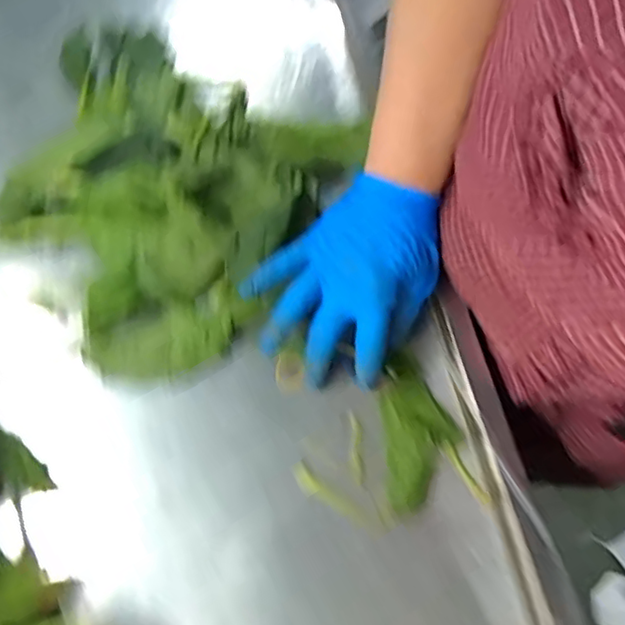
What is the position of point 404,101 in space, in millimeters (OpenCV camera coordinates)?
(63, -144, 436)

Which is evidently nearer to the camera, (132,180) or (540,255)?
(540,255)

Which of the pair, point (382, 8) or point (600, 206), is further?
point (382, 8)

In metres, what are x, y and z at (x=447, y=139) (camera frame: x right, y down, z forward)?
(0.093, -0.120, 0.442)

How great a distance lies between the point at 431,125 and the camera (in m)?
0.438

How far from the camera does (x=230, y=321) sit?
0.505 metres

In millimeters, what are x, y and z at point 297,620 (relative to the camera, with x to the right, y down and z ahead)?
(-11, 216, 450)

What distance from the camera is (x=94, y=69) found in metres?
0.614

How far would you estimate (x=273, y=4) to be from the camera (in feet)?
2.848

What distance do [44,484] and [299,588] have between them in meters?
0.204

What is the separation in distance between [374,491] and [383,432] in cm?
4.4

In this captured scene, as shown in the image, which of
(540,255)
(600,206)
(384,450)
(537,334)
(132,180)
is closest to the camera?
(600,206)

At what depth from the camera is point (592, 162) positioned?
9.41 inches

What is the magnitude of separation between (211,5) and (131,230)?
0.439m

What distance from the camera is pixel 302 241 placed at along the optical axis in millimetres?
475

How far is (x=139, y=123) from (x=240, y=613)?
40.3 cm

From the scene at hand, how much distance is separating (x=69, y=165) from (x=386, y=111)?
0.895ft

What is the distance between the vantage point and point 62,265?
53.1cm

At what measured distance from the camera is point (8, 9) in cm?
68.0

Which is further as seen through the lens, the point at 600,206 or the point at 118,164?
the point at 118,164

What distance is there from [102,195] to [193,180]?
8.3 cm

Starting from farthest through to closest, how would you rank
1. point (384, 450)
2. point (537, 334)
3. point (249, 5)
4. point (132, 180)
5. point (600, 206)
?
point (249, 5) → point (132, 180) → point (384, 450) → point (537, 334) → point (600, 206)

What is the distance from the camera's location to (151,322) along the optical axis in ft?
1.677
